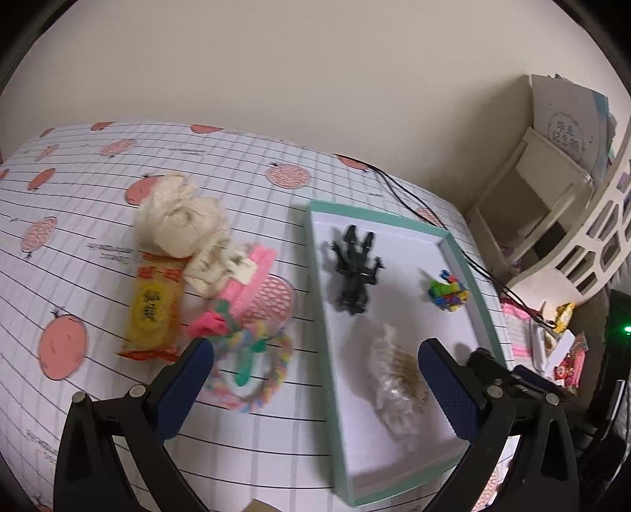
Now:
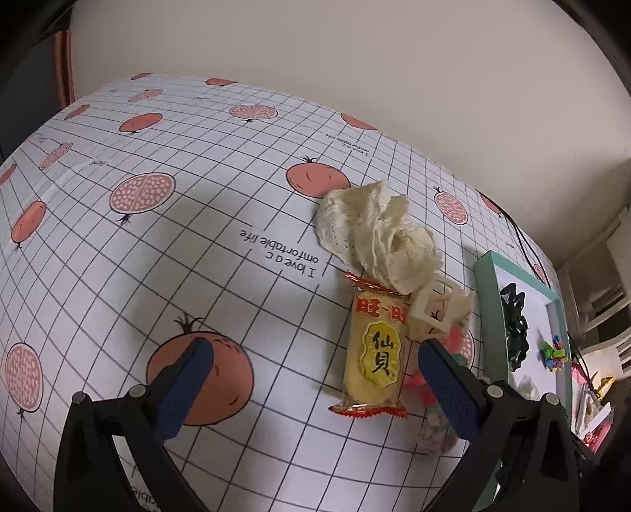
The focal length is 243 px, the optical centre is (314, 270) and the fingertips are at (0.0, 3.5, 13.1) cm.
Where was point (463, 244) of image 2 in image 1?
[293, 204]
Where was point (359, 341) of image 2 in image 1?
[135, 299]
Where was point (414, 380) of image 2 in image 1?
[189, 329]
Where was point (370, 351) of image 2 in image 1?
[140, 305]
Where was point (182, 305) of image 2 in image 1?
[54, 301]
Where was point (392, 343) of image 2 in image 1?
[159, 297]
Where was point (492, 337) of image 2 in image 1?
[314, 283]
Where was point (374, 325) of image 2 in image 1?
[147, 285]
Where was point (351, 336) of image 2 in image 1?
[133, 298]
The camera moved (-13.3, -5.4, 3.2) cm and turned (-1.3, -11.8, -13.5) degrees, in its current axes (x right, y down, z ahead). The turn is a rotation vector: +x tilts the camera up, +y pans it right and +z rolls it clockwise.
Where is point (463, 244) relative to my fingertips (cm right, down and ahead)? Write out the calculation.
In image 1: (293, 204)
Lens distortion: too large to triangulate
Depth ≈ 26.3 cm
Right of the camera ≈ 18.9 cm
Down from the camera ≈ -3.3 cm
Offset = (right, down, depth) - fingertips = (18.9, -3.3, 26.3) - (0.0, 3.5, 13.1) = (18.9, -6.8, 13.2) cm
Between the fingers? no
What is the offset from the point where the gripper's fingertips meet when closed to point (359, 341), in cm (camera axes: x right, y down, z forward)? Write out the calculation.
In image 1: (135, 299)
Lens distortion: too large to triangulate
Depth ≈ 14.1 cm
Right of the camera ≈ 2.8 cm
Down from the camera ≈ 4.3 cm
Offset = (right, down, depth) - fingertips = (2.8, 4.3, 14.1) - (0.0, 3.5, 13.1) = (2.8, 0.8, 1.0) cm
Between the fingers? maybe
